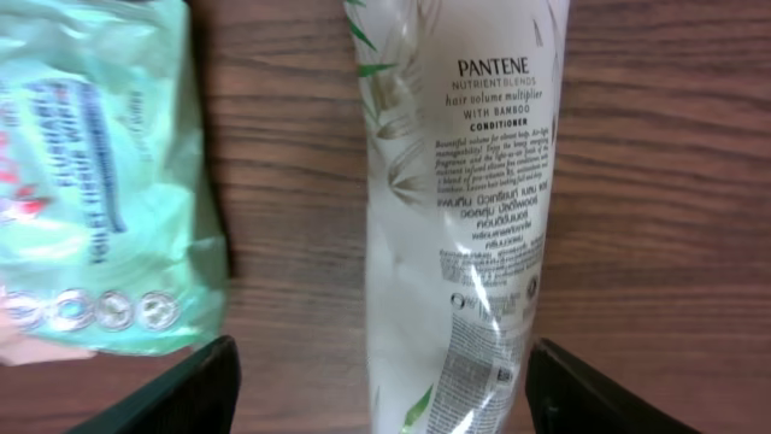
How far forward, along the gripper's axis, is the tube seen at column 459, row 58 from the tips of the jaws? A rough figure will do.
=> That'd be 3 centimeters.
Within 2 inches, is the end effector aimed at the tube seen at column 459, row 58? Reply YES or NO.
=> NO
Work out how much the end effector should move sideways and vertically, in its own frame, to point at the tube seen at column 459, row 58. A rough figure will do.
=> Move 2 centimeters to the right and 7 centimeters up.
